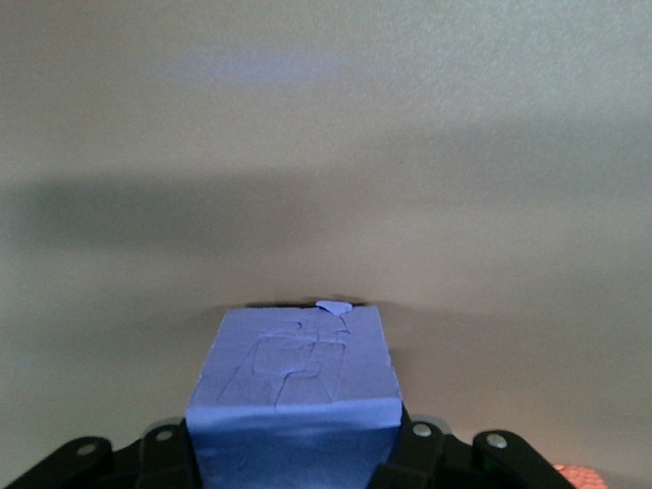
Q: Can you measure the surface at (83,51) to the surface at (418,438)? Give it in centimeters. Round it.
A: 17 centimeters
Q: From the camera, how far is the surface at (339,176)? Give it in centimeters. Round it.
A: 15 centimeters
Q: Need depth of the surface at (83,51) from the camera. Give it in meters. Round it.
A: 0.14 meters
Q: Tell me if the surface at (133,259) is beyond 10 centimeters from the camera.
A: yes
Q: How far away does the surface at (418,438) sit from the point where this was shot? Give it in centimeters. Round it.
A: 11 centimeters
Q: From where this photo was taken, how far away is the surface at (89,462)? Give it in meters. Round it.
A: 0.10 meters
